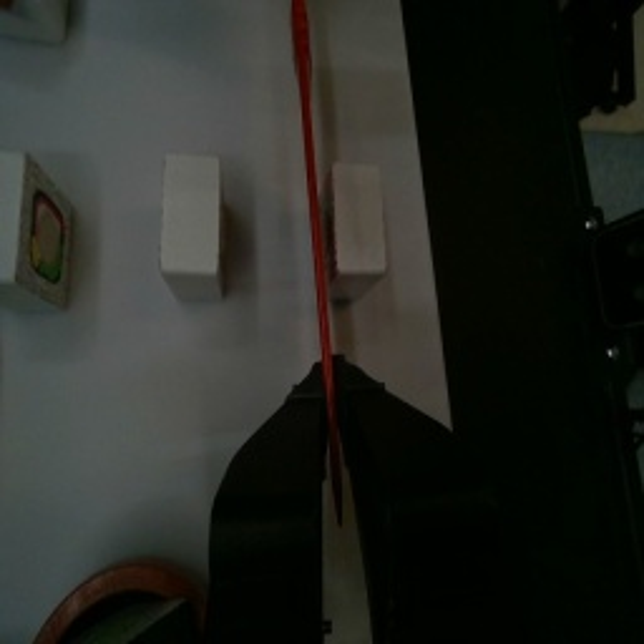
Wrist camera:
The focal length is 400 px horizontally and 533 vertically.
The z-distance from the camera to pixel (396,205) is 20.5 cm.
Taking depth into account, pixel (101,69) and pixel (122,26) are 1.9 cm apart.
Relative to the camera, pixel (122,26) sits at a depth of 18.4 cm.
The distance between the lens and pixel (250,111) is 19.2 cm.
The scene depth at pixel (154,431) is 17.1 cm.
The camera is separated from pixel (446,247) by 21.0 cm.
